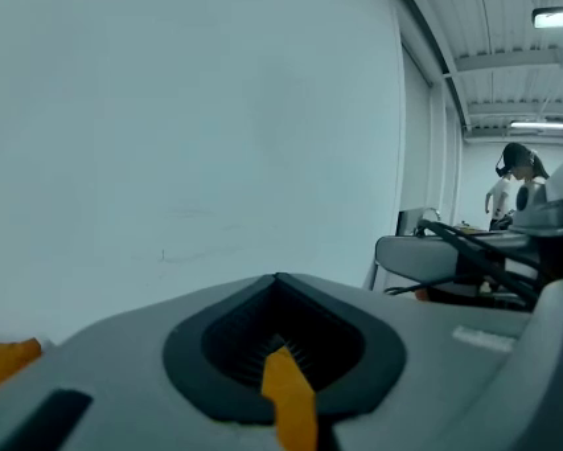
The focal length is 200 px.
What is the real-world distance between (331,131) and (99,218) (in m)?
0.647

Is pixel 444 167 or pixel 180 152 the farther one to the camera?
pixel 444 167

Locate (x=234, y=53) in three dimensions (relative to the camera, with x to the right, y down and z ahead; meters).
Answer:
(-0.104, -0.386, 0.337)

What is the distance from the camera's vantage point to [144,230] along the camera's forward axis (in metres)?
0.341

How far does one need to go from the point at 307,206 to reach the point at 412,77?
76.57 inches

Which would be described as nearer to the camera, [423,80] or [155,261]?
[155,261]

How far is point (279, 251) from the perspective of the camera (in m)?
0.566

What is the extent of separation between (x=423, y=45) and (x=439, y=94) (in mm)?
766

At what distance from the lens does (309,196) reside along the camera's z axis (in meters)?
0.586

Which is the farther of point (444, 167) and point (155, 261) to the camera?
point (444, 167)

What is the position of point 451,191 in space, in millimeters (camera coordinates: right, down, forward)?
(2523, -387, 2467)

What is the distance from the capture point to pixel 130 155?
0.287 metres

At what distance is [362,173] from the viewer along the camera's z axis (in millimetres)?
745

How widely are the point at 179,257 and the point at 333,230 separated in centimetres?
50.0

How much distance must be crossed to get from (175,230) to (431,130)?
271.6cm

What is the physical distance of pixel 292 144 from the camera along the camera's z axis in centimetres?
50.1

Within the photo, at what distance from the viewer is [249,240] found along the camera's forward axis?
49.4cm

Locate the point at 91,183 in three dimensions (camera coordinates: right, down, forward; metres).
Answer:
(-0.332, -0.058, 0.259)

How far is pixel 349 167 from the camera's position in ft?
2.230

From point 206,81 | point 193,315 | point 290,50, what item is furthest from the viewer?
point 290,50

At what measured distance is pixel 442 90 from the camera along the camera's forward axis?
5.510 ft

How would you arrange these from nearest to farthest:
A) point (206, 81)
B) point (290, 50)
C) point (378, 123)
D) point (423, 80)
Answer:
point (206, 81), point (290, 50), point (378, 123), point (423, 80)

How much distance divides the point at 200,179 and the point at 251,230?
0.180 metres
